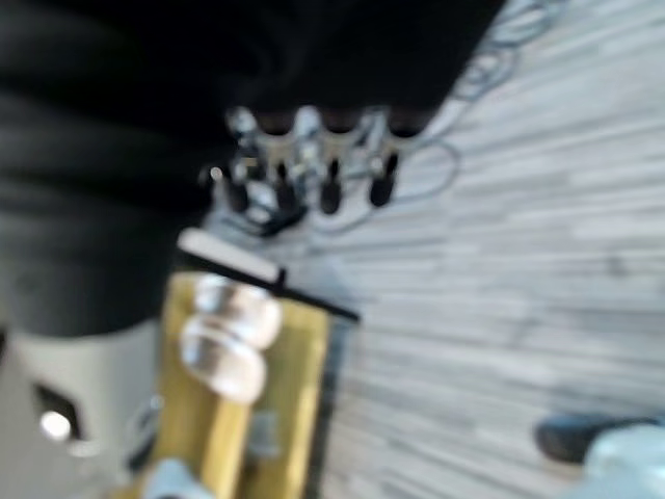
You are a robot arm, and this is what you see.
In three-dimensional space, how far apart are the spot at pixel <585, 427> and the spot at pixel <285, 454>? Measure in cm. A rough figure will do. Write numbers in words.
fifty-one centimetres

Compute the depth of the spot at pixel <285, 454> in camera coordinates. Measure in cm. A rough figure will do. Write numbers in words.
sixty-six centimetres

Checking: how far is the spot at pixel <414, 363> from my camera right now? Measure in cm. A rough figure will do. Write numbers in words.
sixty-eight centimetres

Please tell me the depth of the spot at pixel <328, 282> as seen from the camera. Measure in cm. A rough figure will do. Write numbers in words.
eighty-seven centimetres

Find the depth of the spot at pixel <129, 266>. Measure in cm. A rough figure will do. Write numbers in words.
eight centimetres

